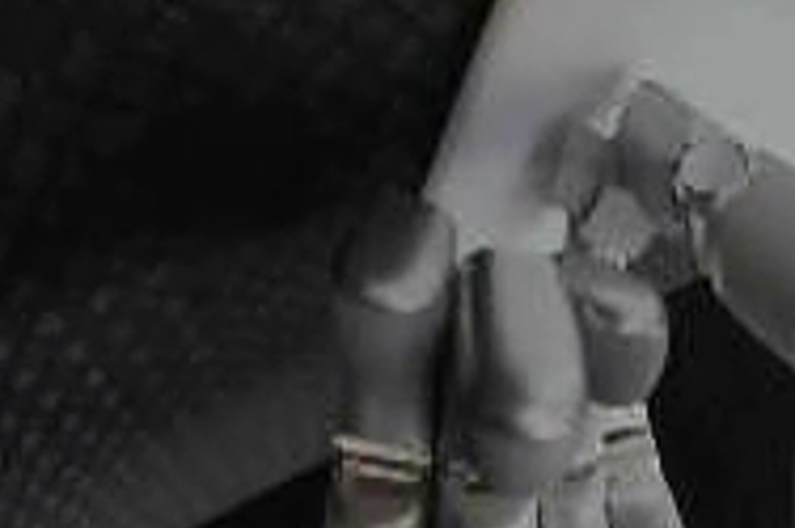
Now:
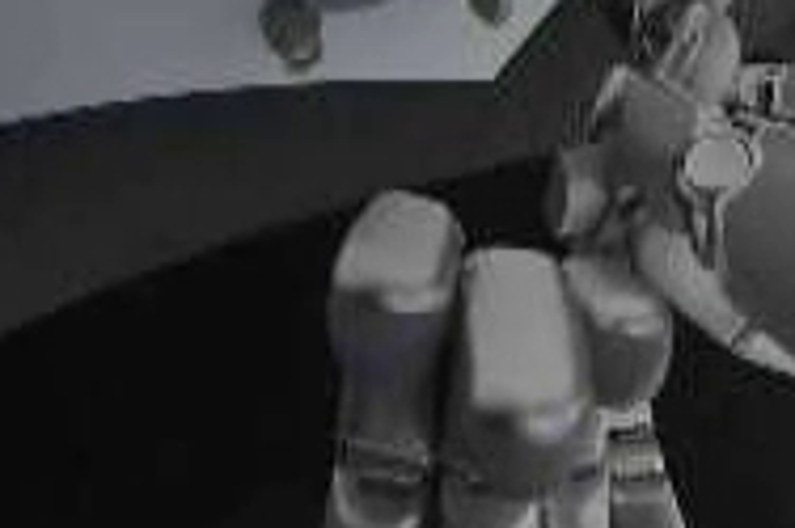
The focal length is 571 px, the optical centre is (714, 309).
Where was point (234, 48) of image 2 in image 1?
out of view
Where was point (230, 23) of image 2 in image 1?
out of view
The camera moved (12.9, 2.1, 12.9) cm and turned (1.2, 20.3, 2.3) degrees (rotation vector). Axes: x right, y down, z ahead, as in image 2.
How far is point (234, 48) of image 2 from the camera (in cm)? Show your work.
Match in image 1: out of view, so can't triangulate
Depth by eye ≈ 15.8 cm
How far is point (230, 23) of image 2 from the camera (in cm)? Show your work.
Match in image 1: out of view, so can't triangulate
Depth by eye ≈ 14.8 cm
